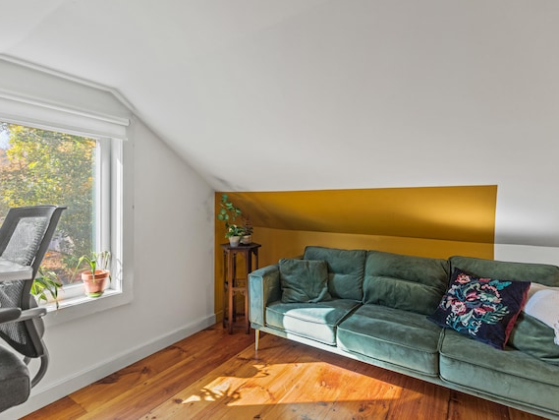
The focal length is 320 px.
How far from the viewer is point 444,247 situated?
2769 millimetres

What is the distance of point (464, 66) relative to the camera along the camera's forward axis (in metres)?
1.35

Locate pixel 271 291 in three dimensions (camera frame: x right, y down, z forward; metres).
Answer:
(-0.07, 0.70, 2.72)

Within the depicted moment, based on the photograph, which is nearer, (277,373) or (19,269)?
(19,269)

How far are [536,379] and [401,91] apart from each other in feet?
5.33

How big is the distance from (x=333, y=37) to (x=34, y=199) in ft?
6.70

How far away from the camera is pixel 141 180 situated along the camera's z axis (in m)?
2.53

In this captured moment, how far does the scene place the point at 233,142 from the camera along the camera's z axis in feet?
7.66

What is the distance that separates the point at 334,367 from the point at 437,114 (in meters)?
1.92

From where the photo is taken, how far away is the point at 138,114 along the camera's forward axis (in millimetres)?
2426

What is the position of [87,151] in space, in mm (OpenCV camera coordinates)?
(-1430, -432, 2319)

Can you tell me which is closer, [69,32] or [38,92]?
[69,32]

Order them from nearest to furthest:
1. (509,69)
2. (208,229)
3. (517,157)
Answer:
(509,69), (517,157), (208,229)

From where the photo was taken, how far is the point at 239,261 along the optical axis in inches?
139

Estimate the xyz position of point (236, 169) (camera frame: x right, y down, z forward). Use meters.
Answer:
(-0.37, -0.34, 2.71)

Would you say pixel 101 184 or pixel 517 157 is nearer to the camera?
pixel 517 157

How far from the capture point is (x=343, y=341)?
2.25m

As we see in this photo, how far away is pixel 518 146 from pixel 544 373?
1.17 m

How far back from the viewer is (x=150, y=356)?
8.49ft

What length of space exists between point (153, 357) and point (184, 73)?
2195mm

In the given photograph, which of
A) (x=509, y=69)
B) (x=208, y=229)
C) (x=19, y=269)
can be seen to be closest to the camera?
(x=19, y=269)

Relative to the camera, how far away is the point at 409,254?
2.91 m

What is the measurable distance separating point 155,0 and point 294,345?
263 centimetres
